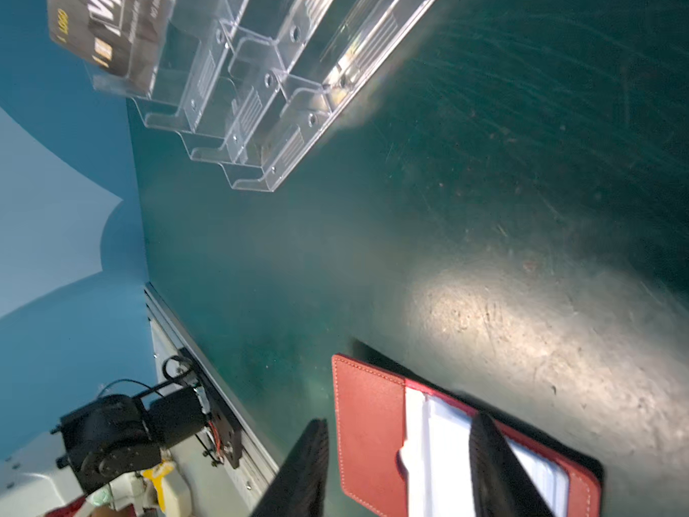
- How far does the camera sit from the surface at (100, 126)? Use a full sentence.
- The camera is separated from the surface at (100, 126) by 0.602 metres.
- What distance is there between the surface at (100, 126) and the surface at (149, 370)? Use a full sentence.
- As the crow flies, the surface at (100, 126) to the surface at (149, 370) is 0.456 metres.
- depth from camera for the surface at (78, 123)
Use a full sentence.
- The depth at the surface at (78, 123) is 0.587 metres.
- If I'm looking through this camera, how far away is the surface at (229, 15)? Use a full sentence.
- From the viewpoint of this photo, the surface at (229, 15) is 0.182 metres away.
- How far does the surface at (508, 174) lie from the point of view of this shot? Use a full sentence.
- The z-distance from the camera to the surface at (508, 174) is 0.136 metres.
